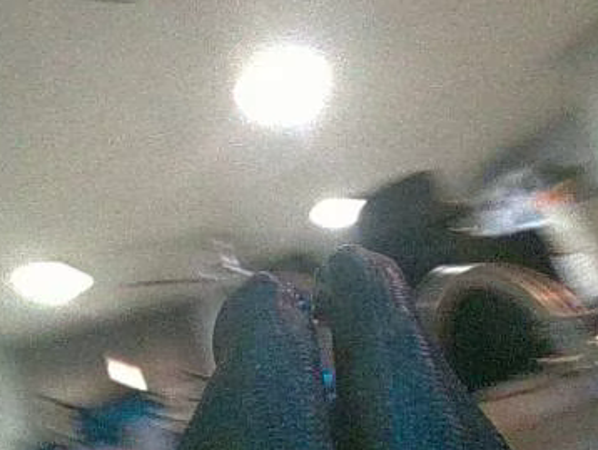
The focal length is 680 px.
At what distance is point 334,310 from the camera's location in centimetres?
8.7

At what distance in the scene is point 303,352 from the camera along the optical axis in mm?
74

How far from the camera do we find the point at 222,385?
0.068 metres

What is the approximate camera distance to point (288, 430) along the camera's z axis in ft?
0.205

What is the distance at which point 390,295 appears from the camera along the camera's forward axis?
0.084m

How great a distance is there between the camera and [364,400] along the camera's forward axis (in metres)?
0.069

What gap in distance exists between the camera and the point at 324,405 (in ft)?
0.227

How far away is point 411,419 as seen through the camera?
0.211 ft
